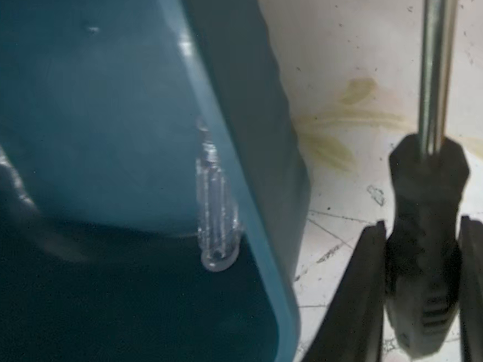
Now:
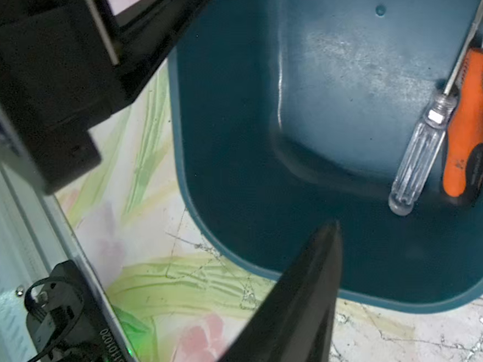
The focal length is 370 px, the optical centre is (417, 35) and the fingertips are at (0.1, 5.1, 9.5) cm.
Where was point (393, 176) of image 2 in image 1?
[195, 225]
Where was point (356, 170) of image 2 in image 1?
[152, 227]
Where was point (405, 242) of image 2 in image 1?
[221, 311]
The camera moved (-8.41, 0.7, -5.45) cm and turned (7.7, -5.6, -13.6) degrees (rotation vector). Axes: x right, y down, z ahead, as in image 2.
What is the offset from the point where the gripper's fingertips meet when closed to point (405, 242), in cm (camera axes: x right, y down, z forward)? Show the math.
Match in image 1: (221, 311)
Lens distortion: small
Corrected for the turn = (221, 311) rotated by (-7.7, 5.6, 13.6) degrees = (180, 322)
Parallax in x = 180 - 405 = -225 px
Pixels from centre = 180 - 417 = -237 px
Depth = (focal length · move right - pixels from centre · move ahead) / parallax = (370 · (-8.41) - (-237) · (-5.45)) / (-225) = (-3111.7 - 1291.65) / (-225) = -4403.35 / (-225) = 19.6 cm
Right of the camera ≈ -0.6 cm
Down from the camera ≈ 10.2 cm
Offset = (right, down, depth) - fingertips = (-0.6, 10.2, 19.6) - (0.1, 5.1, 9.5) = (-0.7, 5.1, 10.1) cm
Is that point where the fingertips would close? no
